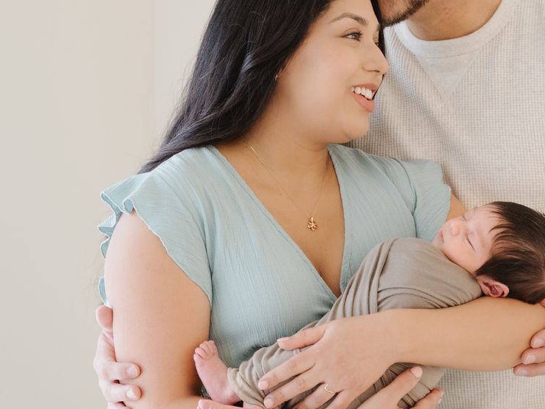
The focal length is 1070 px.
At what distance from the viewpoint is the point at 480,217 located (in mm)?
1392

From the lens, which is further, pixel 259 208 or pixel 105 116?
pixel 105 116

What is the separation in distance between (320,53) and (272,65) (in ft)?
0.21

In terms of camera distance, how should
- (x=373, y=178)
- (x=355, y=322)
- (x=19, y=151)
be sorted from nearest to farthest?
1. (x=355, y=322)
2. (x=373, y=178)
3. (x=19, y=151)

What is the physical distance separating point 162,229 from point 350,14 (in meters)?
0.39

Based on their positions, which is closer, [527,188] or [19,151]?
[527,188]

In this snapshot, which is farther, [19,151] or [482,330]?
[19,151]

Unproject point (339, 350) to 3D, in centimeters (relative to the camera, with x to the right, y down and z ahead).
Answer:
(8, 17, 127)

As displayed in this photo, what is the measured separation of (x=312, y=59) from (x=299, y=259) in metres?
0.26

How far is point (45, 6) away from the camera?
234 cm

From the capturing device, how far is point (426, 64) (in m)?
1.66

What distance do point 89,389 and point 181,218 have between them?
4.40 ft

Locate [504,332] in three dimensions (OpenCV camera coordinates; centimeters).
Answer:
(29, 16, 134)

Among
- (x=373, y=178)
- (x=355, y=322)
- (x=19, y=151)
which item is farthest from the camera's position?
(x=19, y=151)

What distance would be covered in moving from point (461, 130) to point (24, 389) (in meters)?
1.21

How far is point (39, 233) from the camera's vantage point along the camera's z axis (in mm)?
2367

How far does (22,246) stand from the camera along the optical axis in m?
2.32

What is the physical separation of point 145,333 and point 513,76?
685 millimetres

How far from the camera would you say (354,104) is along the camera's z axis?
1.42m

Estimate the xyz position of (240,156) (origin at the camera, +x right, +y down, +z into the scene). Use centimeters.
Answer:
(-4, -7, 145)

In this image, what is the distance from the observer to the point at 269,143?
146 centimetres

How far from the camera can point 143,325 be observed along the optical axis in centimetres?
130

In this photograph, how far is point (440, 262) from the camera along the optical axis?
4.47ft
